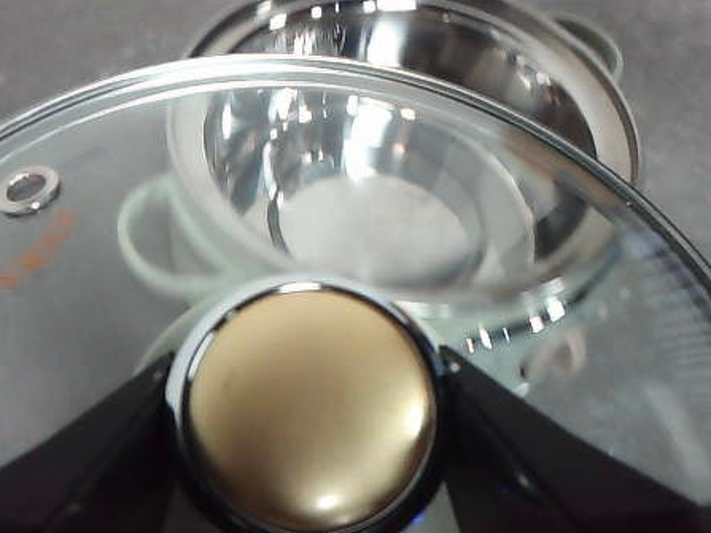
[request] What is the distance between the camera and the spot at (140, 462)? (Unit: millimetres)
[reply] I'd estimate 102 millimetres.
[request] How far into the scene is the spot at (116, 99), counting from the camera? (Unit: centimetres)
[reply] About 19 centimetres from the camera.
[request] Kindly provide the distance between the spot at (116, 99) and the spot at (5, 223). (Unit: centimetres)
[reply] approx 4 centimetres
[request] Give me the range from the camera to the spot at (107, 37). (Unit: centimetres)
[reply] 58 centimetres.
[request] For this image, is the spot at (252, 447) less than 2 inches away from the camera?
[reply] no
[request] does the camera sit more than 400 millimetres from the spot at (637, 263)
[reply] no
